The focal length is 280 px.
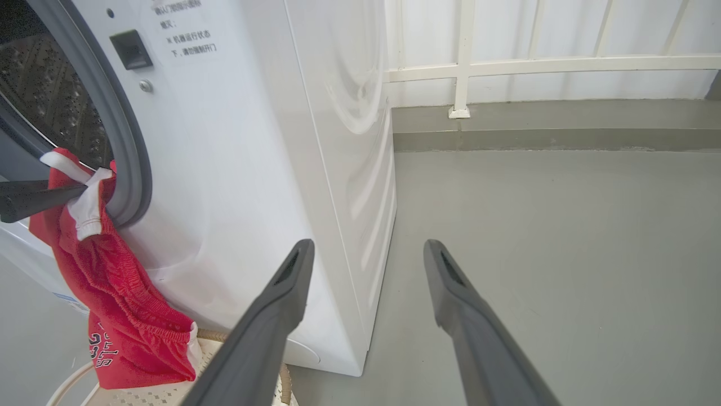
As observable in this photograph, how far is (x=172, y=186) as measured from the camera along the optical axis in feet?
0.807

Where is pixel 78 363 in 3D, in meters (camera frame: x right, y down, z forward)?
(-0.555, 0.322, 0.514)

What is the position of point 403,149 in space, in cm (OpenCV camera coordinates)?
(15.1, -17.4, 92.2)

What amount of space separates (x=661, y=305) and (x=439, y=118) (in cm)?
70.5

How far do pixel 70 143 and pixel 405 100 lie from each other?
0.877 metres

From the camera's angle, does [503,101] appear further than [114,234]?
Yes

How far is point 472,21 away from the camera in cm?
75.9

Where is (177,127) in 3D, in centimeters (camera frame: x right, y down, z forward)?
(-13.4, -5.5, 20.1)

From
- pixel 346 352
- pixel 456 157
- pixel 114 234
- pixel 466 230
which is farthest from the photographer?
pixel 456 157

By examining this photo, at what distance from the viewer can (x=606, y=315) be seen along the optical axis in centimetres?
43.2

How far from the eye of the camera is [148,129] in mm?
211

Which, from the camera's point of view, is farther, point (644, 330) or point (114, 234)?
point (644, 330)

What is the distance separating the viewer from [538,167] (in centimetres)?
75.9

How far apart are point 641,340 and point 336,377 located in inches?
18.60

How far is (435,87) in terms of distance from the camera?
92.7 centimetres

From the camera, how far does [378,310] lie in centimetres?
50.4

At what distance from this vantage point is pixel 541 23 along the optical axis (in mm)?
763

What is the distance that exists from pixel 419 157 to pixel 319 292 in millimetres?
709

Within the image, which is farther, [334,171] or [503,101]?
[503,101]

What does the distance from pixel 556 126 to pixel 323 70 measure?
85.7 cm

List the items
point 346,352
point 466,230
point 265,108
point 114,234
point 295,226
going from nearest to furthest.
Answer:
point 265,108, point 295,226, point 114,234, point 346,352, point 466,230

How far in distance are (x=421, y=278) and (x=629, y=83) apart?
97.7 cm

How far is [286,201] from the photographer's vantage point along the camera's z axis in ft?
0.655
